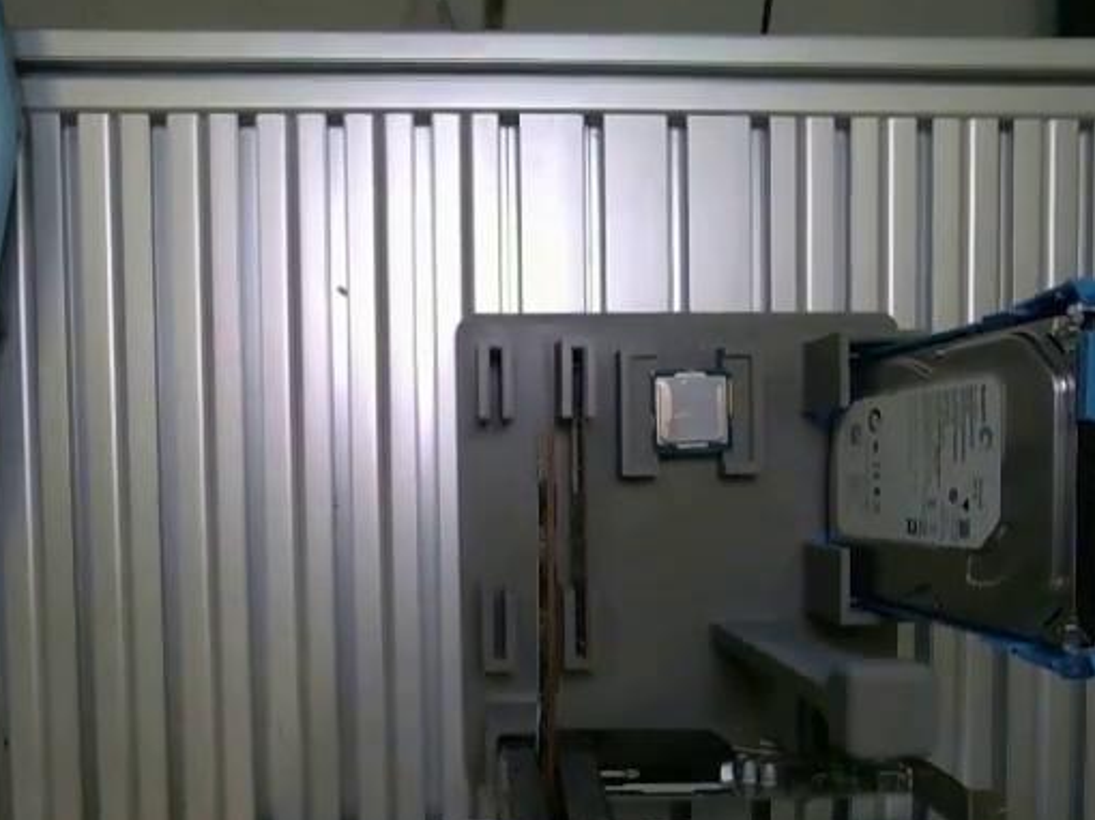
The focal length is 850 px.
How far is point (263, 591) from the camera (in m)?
0.390
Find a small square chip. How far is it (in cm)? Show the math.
Location: (688, 398)
Edge pixels: (691, 372), (691, 451)
Apparent size = 451 - 372 = 79 px
Physical size: about 3.5 cm
Distance from the camera = focal length * physical size / apparent size = 850 * 3.5 / 79 = 37.7 cm
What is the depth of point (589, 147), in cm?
39.2
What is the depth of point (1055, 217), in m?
0.401
